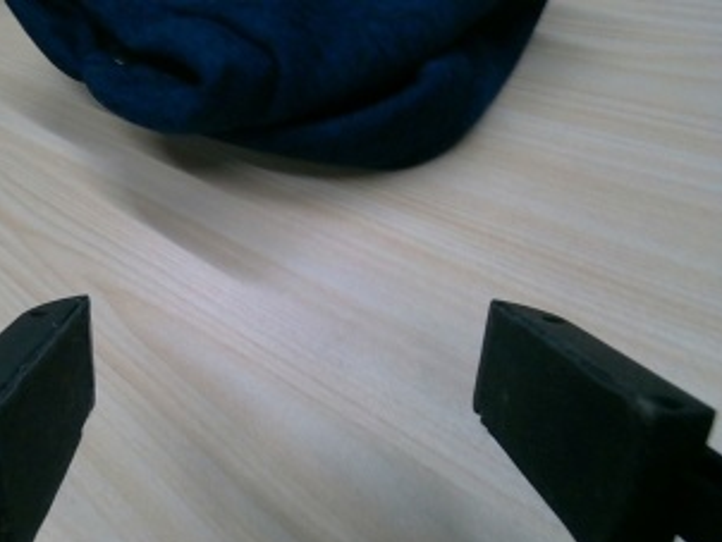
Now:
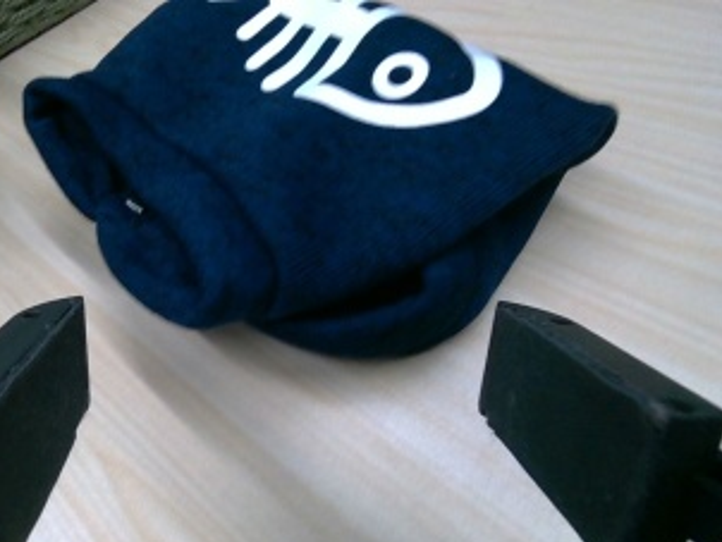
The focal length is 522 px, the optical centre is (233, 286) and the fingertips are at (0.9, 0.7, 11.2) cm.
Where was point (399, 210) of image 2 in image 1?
[392, 12]
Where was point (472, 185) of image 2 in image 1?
out of view
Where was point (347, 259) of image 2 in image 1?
[346, 52]
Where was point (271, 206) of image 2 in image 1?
[264, 13]
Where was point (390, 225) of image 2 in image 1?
[386, 22]
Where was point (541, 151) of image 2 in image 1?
out of view
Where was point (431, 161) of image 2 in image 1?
out of view
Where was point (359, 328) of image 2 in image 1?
[362, 122]
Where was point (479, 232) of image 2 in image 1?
[470, 39]
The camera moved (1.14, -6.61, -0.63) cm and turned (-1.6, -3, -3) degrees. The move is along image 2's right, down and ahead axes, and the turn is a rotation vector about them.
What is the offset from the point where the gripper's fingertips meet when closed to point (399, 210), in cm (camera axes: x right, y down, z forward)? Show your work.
Same point in image 1: (392, 12)
Lens distortion: small
With the camera's turn undone = (392, 12) rotated by (1.6, 3, 3) degrees = (440, -2)
Shift in y = -2 - 210 = -212 px
Pixels from centre = -2 - 286 = -288 px
Depth = (focal length × move down - pixels from centre × move ahead) / shift = (522 × (-6.61) - (-288) × (-0.63)) / (-212) = (-3450.42 - 181.44) / (-212) = -3631.86 / (-212) = 17.1 cm
Right of the camera = (x - centre x) × depth / focal length = (399 - 233) × 17.1 / 522 = 5.4 cm
Down from the camera = (y - centre y) × depth / focal length = (210 - 286) × 17.1 / 522 = -2.5 cm
From the fingertips = (right, down, depth) - fingertips = (5.4, -2.5, 17.1) - (0.9, 0.7, 11.2) = (4.5, -3.2, 5.9) cm
Would the fingertips close on that exact spot? no
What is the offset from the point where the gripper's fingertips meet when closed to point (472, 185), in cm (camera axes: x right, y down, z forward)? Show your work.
Same point in image 1: out of view, so can't triangulate
Estimated depth ≈ 16.6 cm
Right of the camera = (x - centre x) × depth / focal length = (472 - 233) × 16.6 / 522 = 7.6 cm
Down from the camera = (y - centre y) × depth / focal length = (185 - 286) × 16.6 / 522 = -3.2 cm
From the fingertips = (right, down, depth) - fingertips = (7.6, -3.2, 16.6) - (0.9, 0.7, 11.2) = (6.7, -3.9, 5.4) cm
Would the fingertips close on that exact spot? no
